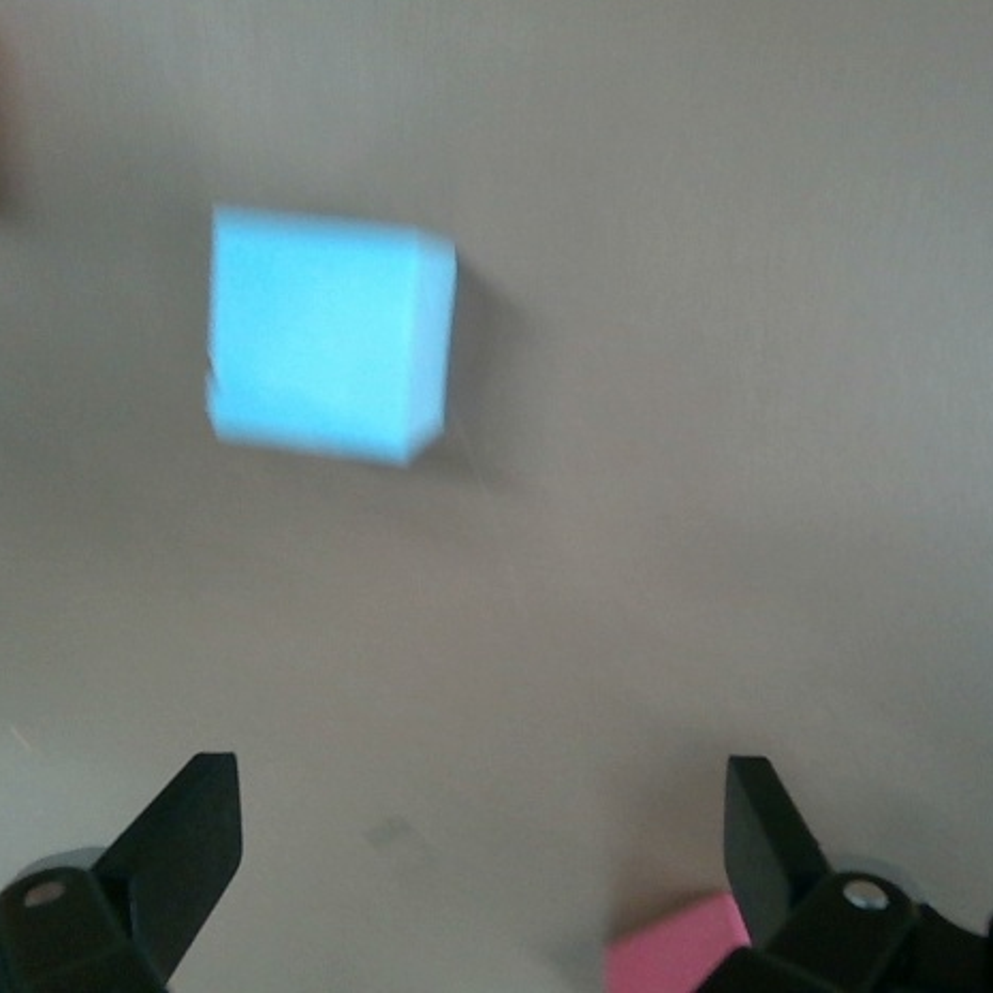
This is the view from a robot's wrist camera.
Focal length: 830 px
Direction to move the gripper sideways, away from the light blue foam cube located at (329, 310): right.
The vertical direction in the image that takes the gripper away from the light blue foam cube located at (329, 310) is down.
